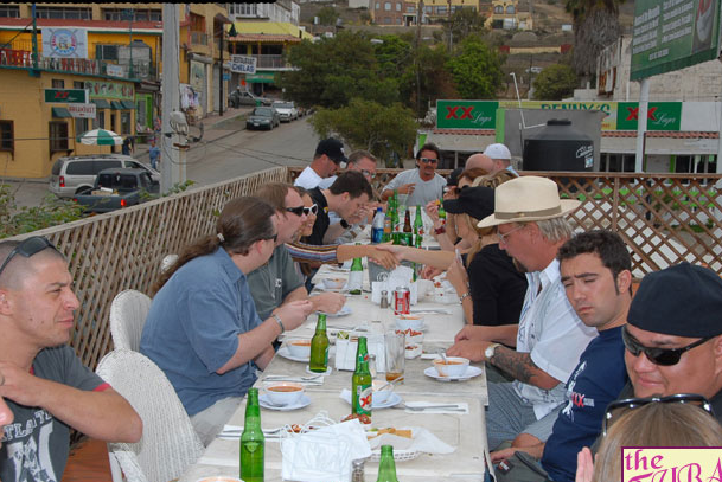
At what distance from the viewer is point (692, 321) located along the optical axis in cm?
195

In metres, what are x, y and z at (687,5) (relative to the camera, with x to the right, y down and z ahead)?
(4.82, -3.49, 11.88)

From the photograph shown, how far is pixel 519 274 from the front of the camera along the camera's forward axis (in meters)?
3.97

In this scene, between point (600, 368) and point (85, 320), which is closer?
point (600, 368)

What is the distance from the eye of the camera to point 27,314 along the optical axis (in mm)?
2247

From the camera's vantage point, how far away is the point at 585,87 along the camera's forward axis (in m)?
42.0

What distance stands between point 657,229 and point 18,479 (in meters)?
8.97

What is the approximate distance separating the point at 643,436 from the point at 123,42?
48579 mm

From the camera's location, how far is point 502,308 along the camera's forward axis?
13.1 feet

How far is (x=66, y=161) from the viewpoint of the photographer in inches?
836

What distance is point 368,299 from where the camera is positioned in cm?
470

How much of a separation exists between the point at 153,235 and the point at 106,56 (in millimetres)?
43032

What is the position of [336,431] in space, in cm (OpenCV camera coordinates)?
(-7, 53, 222)

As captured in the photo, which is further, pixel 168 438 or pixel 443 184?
pixel 443 184

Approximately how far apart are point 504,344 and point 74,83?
31162mm

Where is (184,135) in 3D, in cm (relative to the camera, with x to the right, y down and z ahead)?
(-217, -130, 987)

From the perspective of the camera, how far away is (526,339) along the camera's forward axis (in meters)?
3.41

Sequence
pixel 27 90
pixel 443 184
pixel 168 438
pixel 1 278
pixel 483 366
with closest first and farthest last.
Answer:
1. pixel 1 278
2. pixel 168 438
3. pixel 483 366
4. pixel 443 184
5. pixel 27 90

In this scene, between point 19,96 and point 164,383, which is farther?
point 19,96

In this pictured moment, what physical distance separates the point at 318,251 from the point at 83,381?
10.7ft

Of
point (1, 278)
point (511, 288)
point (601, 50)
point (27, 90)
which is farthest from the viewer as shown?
point (601, 50)

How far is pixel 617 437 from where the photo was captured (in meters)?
1.28

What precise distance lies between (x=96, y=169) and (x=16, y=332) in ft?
66.7
